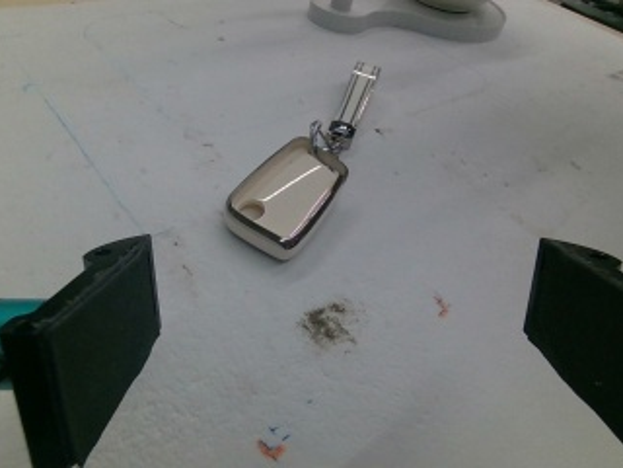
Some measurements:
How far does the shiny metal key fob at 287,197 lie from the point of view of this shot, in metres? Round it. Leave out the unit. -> 0.20
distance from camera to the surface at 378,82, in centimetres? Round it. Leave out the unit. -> 34
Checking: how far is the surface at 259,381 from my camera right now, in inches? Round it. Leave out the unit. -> 6
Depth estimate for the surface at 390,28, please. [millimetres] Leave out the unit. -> 424
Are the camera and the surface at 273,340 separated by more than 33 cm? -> no
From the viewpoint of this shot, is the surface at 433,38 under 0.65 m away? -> yes
